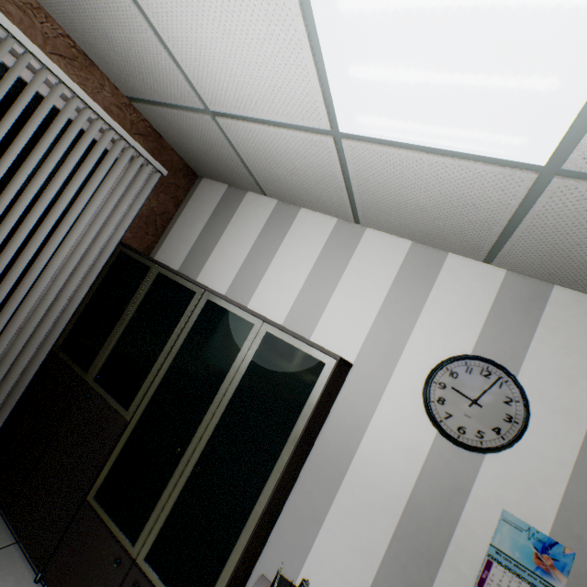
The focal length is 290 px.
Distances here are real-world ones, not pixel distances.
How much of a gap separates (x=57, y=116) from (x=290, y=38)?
214 centimetres

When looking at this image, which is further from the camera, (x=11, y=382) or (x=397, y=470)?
(x=11, y=382)

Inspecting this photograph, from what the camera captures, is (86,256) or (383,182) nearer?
(383,182)

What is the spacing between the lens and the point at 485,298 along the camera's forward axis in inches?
80.9

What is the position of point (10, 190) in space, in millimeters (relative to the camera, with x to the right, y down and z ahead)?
(-1938, -707, 2010)

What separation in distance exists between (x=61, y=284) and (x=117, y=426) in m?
1.31

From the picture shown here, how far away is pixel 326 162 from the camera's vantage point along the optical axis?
75.6 inches

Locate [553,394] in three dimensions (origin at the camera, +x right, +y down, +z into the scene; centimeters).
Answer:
(158, 61, 178)

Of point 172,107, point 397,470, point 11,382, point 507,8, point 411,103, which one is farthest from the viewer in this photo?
point 11,382

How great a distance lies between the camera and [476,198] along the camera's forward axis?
1562 millimetres

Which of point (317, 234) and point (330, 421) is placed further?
point (317, 234)

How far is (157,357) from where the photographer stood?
2.12 meters

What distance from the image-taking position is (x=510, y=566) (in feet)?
5.28

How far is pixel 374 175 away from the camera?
5.91ft

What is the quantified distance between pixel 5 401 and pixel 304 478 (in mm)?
2672

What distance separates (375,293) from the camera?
2.31 meters

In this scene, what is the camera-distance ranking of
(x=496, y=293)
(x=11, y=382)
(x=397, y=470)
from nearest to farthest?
(x=397, y=470), (x=496, y=293), (x=11, y=382)

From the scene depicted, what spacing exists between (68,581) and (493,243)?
3.39 meters

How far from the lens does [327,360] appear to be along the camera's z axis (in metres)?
1.72

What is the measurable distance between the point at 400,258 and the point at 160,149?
2502 millimetres

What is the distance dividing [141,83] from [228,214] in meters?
1.24

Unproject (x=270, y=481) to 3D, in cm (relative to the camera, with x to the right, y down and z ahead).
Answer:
(-13, 104, 162)

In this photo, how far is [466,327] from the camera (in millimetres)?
2037
